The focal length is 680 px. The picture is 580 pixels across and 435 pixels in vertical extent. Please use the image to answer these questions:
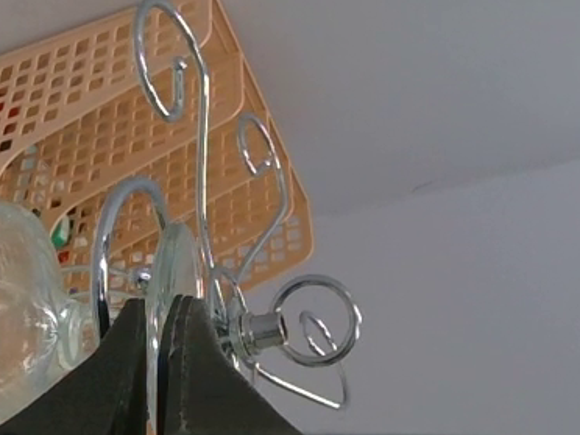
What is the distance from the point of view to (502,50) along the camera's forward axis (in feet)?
2.452

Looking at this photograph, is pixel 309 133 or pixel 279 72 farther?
pixel 309 133

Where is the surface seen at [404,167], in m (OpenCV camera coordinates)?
(0.154, -0.069, 0.968)

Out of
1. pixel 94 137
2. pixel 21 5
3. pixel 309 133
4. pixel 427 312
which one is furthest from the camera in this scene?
pixel 427 312

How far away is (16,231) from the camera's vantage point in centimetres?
16.0

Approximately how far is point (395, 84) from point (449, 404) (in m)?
0.438

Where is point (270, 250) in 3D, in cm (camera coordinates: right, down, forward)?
(-2.6, 3.9, 80.0)

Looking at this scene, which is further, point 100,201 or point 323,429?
point 323,429

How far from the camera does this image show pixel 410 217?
1.043 m

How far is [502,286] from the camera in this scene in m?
0.974

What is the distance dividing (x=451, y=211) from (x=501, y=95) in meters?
0.241

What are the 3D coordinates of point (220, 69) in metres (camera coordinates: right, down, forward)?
(-0.067, -0.139, 0.635)

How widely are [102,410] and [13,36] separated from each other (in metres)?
0.610

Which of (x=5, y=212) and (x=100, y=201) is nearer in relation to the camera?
(x=5, y=212)

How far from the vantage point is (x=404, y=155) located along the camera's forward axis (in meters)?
0.935

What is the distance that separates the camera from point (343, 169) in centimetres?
94.9

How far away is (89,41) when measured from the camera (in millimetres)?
588

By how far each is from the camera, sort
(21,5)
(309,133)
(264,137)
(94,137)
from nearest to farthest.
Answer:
(21,5) < (94,137) < (264,137) < (309,133)

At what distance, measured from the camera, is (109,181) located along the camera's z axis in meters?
0.594

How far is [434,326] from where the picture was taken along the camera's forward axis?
3.206ft

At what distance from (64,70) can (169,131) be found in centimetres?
10.7

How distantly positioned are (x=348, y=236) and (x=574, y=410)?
37.9 cm

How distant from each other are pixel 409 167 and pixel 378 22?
12.87 inches
